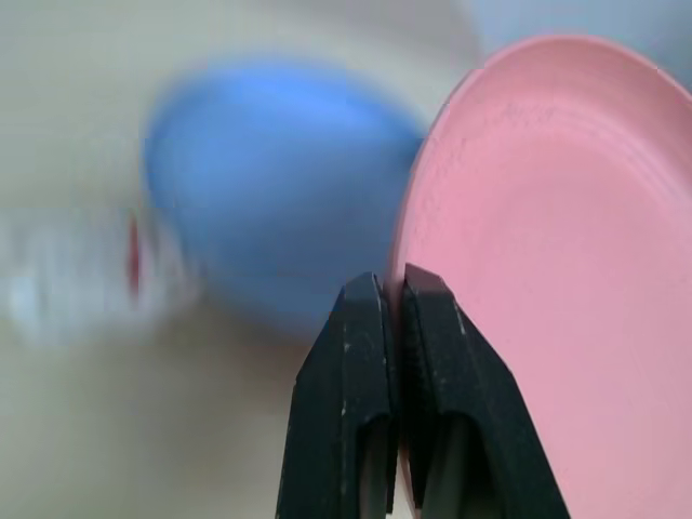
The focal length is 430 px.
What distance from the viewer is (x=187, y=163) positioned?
23.5 cm

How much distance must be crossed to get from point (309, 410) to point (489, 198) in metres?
0.101

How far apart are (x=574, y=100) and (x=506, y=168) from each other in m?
0.052

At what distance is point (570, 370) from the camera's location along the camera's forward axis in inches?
5.34

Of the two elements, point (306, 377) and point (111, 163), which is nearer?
point (306, 377)

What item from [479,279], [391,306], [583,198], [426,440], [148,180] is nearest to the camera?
[426,440]

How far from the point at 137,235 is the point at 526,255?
6.91 inches

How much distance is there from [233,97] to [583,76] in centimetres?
20.2

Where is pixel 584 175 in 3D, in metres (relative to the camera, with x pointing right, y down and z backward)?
(0.096, -0.033, -0.168)

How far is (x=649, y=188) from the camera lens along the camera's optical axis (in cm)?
18.6

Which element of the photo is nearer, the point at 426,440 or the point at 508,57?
the point at 426,440

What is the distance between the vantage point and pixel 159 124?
0.235m

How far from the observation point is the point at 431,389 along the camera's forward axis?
6.2 centimetres

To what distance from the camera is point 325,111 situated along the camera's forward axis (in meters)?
0.318

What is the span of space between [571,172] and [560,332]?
6.5 centimetres

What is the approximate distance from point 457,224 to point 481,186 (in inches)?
0.73

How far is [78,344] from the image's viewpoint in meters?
0.176

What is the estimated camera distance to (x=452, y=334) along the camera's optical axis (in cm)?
6.9

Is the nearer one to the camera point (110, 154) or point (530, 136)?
point (530, 136)

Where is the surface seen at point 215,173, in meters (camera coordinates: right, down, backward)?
(-0.073, -0.049, -0.246)

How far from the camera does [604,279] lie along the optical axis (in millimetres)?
158

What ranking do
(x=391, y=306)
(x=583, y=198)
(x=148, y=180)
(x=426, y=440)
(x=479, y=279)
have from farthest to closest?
(x=148, y=180) > (x=583, y=198) > (x=479, y=279) > (x=391, y=306) > (x=426, y=440)

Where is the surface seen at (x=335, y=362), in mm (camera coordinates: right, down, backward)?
(-1, 16, -65)
